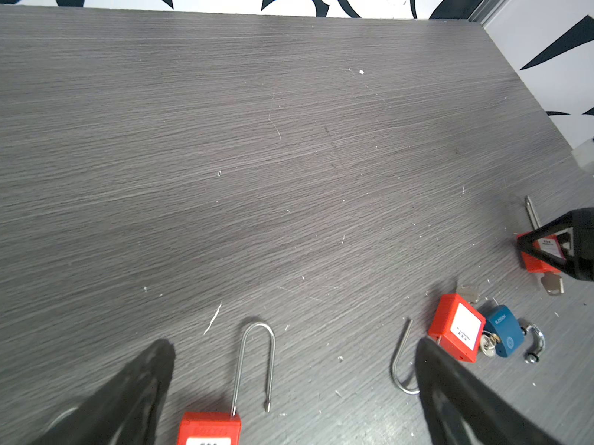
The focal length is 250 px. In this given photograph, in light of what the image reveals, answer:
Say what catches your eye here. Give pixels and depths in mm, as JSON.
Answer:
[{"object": "silver key", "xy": [551, 284], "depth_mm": 325}]

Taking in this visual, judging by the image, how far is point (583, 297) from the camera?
13.61 inches

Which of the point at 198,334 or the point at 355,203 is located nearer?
the point at 198,334

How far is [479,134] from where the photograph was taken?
404mm

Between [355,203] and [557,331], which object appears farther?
[557,331]

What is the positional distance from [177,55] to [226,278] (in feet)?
0.812

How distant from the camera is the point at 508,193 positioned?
14.73 inches

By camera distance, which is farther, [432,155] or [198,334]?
[432,155]

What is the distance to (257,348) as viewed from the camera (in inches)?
8.09

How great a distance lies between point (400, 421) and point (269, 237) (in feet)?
0.614

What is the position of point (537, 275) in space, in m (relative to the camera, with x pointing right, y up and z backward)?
(0.313, -0.065, -0.334)

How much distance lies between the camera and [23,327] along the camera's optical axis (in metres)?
0.166

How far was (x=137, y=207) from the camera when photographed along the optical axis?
212 millimetres

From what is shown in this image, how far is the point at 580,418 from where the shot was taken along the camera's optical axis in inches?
11.02

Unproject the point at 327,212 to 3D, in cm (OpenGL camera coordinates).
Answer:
(3.3, 1.1, -26.9)

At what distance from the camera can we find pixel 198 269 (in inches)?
8.32

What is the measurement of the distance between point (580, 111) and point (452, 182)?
1.359 ft

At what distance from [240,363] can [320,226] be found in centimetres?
13.6
